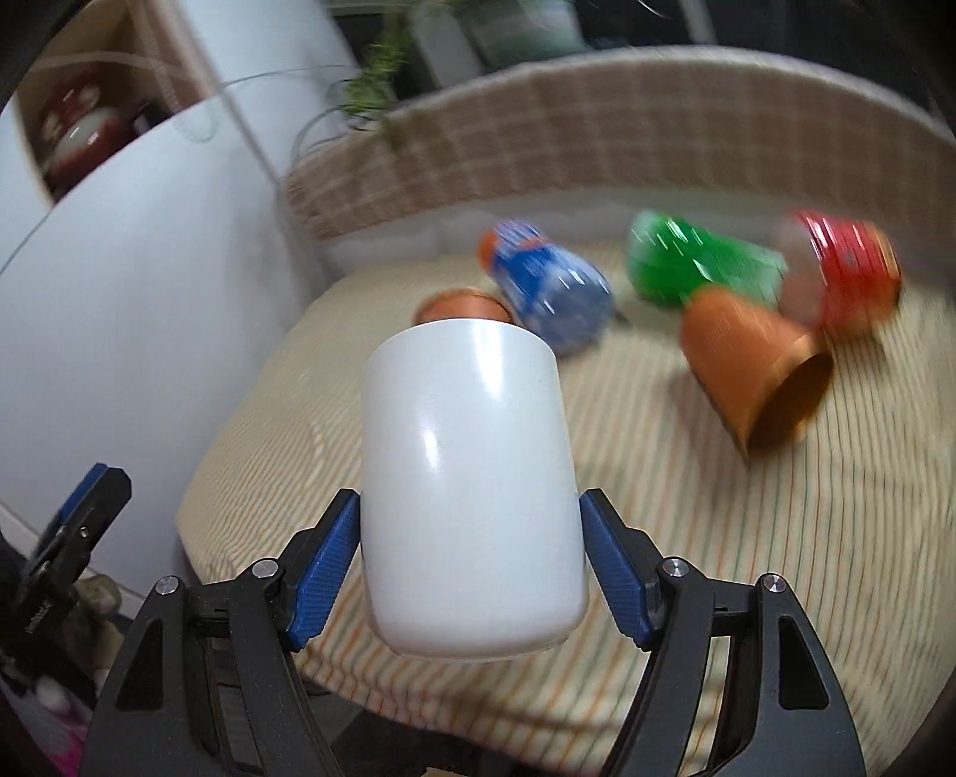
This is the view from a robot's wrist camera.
Suppose a cable pulls the green bottle at (672,257) and the plain white cup at (472,543) toward the lens at the same speed. Does the green bottle at (672,257) arrive first? -> No.
Does nudging the orange patterned cup at (765,370) toward the left edge of the picture mean closing in on the plain white cup at (472,543) sideways? -> Yes.
To pass between the plain white cup at (472,543) and the green bottle at (672,257) without going around either, which side of the plain white cup at (472,543) should the fingers skim past, left or right? -> Right.
If an ultrasonic sensor beside the lens pinged both, which echo would return first: the green bottle at (672,257) or the orange patterned cup at (765,370)? -> The orange patterned cup.
